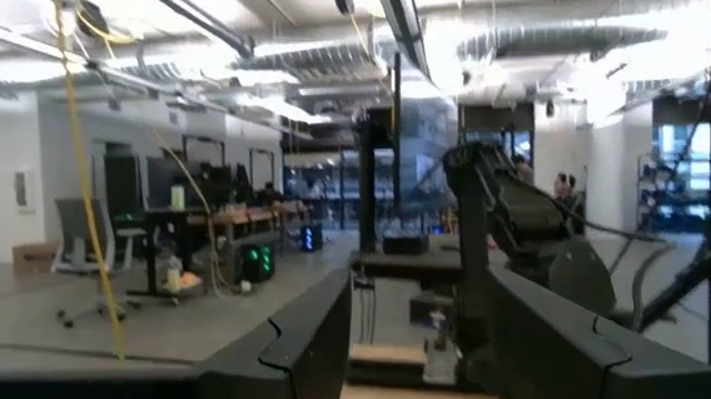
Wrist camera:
Point column 35, row 40 closer than point column 421, row 359? Return a boolean.
=> False
Point column 185, row 198 is further than point column 418, row 150 by how much? Use feet. Reply in plain English.
=> Behind point column 418, row 150, at a greater camera distance, sits point column 185, row 198, by 9.9 ft.
How much more distant from the viewpoint is point column 36, row 143 than point column 129, row 185? Use feet. Reply in plain English.
=> Compared with point column 129, row 185, point column 36, row 143 is farther from the lens by 4.1 ft.
Find the distance between point column 423, row 270 and the camera. Use feet. Reply in plain English.
=> The depth of point column 423, row 270 is 3.4 ft.
What distance is there between point column 35, row 40 and point column 129, row 185? Use feet. Reply in plain English.
=> A straight line from point column 35, row 40 to point column 129, row 185 would be 5.1 ft long.
